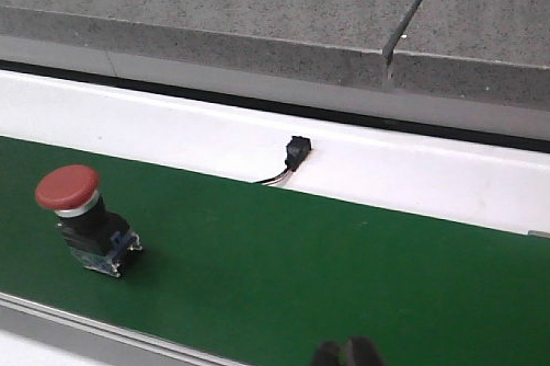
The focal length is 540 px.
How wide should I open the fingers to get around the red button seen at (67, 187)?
3.7 centimeters
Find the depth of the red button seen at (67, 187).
33.7 centimeters
